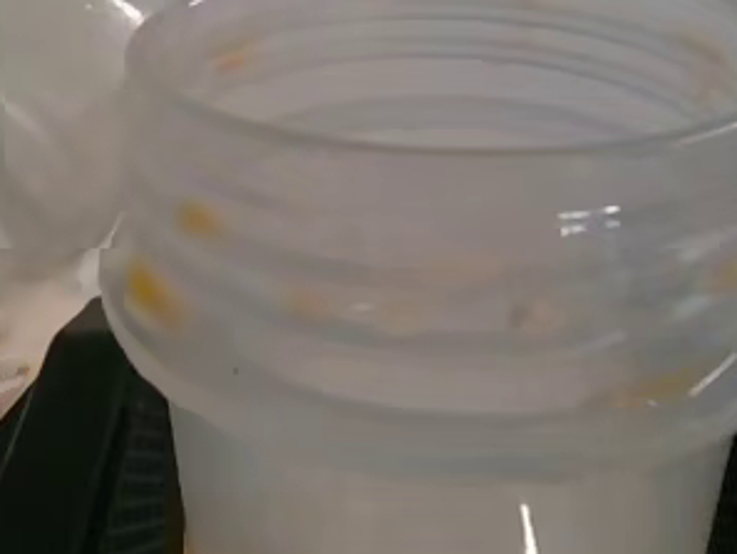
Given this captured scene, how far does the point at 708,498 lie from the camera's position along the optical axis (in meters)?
0.078

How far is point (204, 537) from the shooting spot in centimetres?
7.7

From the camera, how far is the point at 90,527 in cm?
6.0

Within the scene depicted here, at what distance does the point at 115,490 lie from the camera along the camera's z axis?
6.4cm

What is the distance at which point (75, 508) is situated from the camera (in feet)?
0.199
